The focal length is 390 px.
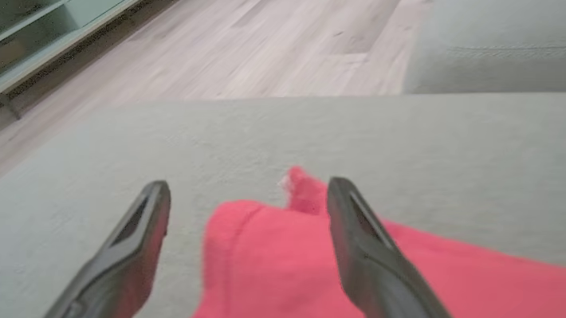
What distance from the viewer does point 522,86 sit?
403 mm

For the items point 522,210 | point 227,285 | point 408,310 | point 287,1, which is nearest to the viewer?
point 408,310

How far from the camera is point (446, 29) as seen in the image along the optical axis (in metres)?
0.459

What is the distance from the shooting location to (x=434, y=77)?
0.454m

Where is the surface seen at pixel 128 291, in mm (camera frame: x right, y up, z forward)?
(-31, -26, 75)

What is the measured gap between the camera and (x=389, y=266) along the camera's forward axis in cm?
7.8

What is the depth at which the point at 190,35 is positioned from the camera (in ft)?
5.982

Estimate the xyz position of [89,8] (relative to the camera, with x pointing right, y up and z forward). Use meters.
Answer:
(-0.976, 0.764, 1.891)

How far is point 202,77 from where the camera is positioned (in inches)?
55.74

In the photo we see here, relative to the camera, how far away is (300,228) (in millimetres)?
165

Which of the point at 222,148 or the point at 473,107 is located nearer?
the point at 473,107

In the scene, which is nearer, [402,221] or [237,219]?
[237,219]

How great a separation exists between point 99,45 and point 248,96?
1.488 m

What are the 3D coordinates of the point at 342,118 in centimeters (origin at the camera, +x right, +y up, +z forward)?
(4.8, 3.4, 33.1)

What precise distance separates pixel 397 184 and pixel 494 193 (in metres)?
0.050

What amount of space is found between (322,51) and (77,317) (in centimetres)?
128.2

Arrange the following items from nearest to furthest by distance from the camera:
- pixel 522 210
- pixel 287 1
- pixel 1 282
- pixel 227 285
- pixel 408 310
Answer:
pixel 408 310 → pixel 227 285 → pixel 522 210 → pixel 1 282 → pixel 287 1

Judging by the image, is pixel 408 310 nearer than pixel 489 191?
Yes

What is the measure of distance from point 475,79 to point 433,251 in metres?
0.321

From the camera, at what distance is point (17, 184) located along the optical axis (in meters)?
0.407

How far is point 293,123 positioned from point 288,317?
218 millimetres

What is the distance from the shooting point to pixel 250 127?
356mm

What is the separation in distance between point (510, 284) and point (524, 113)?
0.174 meters
